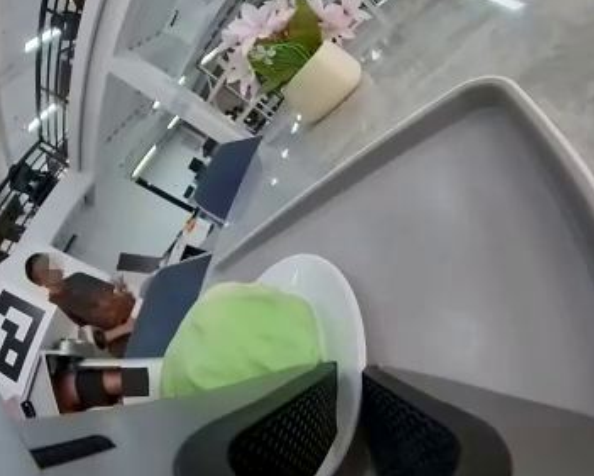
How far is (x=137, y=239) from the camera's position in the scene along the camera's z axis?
498.1cm

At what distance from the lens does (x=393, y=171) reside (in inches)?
6.34

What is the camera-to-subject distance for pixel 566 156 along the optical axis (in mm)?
57

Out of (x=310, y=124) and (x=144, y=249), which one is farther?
(x=144, y=249)

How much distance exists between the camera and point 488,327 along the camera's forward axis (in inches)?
3.03

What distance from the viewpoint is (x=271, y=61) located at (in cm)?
32.4

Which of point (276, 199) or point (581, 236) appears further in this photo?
point (276, 199)

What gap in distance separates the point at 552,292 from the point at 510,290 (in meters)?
0.016

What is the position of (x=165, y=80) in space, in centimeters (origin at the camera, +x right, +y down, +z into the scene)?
(-150.5, -170.7, 249.4)

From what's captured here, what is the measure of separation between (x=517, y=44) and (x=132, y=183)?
252.41 inches

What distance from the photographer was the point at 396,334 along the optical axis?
0.110 m

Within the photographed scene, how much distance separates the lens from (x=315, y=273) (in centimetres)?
14.2

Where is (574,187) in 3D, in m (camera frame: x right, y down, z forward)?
(0.094, -0.019, 0.056)

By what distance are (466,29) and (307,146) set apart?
0.261m

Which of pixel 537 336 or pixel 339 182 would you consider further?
pixel 339 182

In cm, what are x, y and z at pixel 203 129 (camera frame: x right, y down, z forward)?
(-111.7, -125.7, 287.1)

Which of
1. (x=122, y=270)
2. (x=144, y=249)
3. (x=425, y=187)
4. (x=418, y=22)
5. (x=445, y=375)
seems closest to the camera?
(x=445, y=375)

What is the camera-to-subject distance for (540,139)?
2.82 inches

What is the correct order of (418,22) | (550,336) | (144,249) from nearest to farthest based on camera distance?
(550,336), (418,22), (144,249)

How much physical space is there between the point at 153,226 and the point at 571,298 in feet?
20.080

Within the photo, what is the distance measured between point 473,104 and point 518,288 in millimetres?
109

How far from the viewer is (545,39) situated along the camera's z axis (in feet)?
0.343

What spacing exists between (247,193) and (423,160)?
0.446 metres
